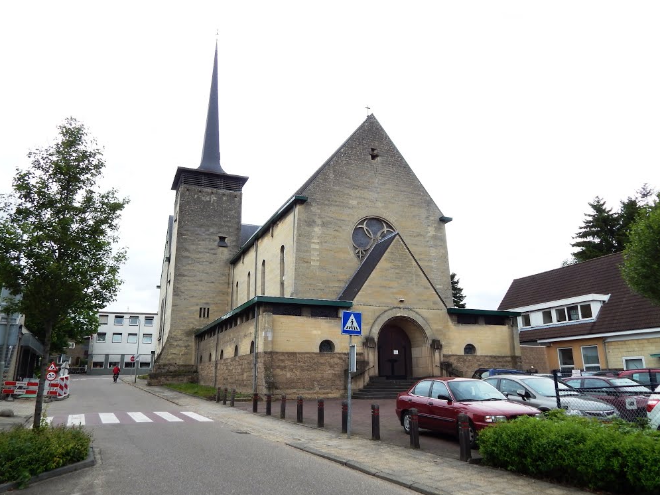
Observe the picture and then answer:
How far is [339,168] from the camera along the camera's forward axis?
29880 mm

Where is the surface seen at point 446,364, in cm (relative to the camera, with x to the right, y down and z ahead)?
(586, 591, 2469)

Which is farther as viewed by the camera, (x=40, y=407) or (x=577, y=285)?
(x=577, y=285)

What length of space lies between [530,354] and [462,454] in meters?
23.5

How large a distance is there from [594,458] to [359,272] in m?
20.2

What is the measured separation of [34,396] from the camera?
25.1 meters

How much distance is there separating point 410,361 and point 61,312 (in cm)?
1896

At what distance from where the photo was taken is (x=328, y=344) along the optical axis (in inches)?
912

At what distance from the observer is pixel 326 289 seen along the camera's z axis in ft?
89.8

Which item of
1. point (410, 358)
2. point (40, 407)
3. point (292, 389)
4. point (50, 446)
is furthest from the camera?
point (410, 358)

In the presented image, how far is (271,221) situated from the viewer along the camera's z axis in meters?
31.6

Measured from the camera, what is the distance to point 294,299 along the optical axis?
2260 cm

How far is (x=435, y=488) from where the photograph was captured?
7.06m

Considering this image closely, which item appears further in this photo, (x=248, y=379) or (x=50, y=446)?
(x=248, y=379)

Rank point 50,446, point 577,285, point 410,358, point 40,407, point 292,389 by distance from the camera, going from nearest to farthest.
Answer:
point 50,446
point 40,407
point 292,389
point 410,358
point 577,285

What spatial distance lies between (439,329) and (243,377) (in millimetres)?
10302

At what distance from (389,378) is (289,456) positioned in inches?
639

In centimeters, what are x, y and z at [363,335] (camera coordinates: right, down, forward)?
(163, 425, 2362)

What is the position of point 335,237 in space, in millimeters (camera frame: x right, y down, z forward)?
(344, -562, 28503)

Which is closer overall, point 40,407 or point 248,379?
point 40,407

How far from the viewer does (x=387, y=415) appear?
15.7m

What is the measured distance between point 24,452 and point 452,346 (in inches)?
842

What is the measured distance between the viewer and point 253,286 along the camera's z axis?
35.4 m
